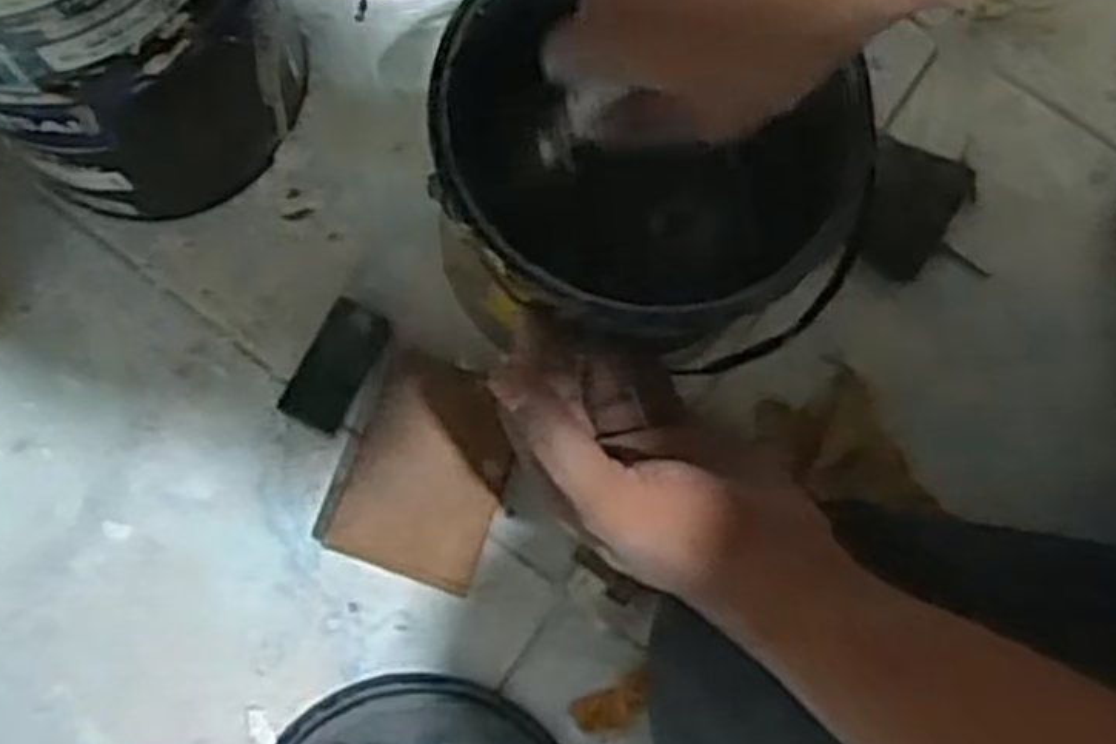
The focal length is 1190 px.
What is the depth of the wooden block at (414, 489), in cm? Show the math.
Opposite edges: (463, 368), (385, 573)
Real size: about 11.5 cm
Apparent size = sqrt((463 - 385)^2 + (573 - 368)^2) = 219 px
Distance = focal length * real size / apparent size = 1190 * 11.5 / 219 = 62.5 cm
